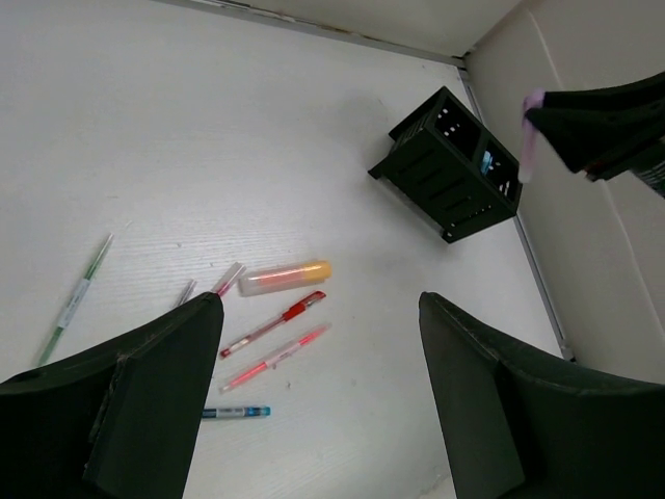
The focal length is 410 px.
Q: Pulling a blind down over this picture from the top, which disappears first: the blue pen at [230, 415] or the green pen at [65, 317]?
A: the green pen
Q: Viewed from the camera, which direction does the green pen at [65, 317] move if it trades places with the blue pen at [230, 415]: right or left?
A: right
Q: In a horizontally flipped copy of this photo, which side would the blue pen at [230, 415] be on compared with the green pen at [65, 317], right or left?
A: left
